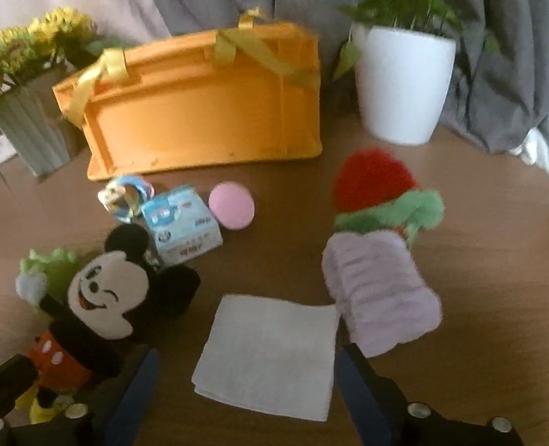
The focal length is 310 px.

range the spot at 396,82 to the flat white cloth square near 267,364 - 33.6 centimeters
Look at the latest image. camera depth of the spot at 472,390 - 14.8 centimeters
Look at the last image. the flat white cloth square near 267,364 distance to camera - 17.1 centimeters
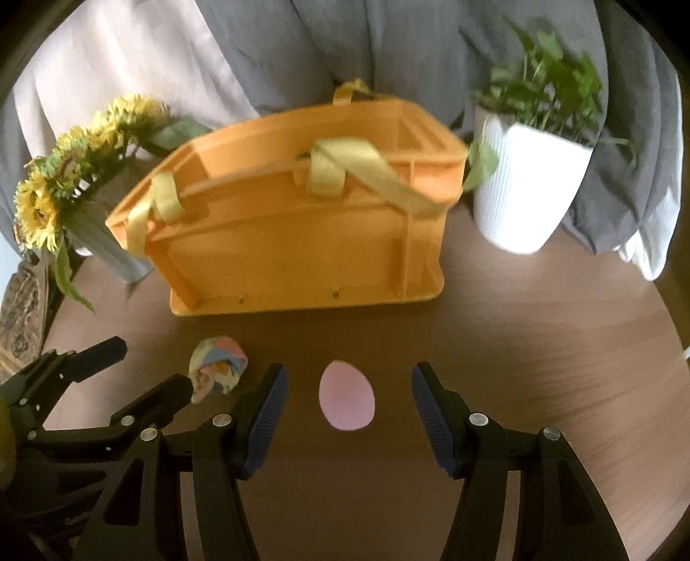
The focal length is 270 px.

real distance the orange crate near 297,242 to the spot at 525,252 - 26.3 centimeters
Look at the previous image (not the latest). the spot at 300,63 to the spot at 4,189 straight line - 53.5 centimeters
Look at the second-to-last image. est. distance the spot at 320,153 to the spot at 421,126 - 14.7 centimeters
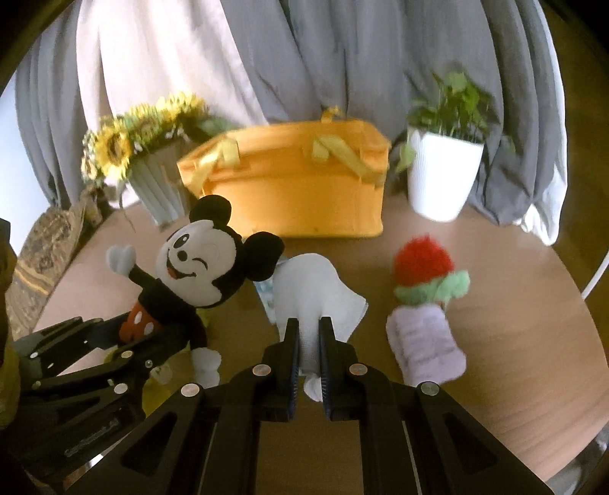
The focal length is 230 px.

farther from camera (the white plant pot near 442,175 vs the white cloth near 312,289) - the white plant pot
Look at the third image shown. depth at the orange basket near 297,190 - 30.3 centimeters
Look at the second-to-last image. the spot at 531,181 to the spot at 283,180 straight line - 22.0 centimeters
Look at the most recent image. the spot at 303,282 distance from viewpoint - 12.8 centimeters
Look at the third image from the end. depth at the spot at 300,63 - 26.4 centimeters
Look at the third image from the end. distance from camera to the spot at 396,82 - 32.8 centimeters
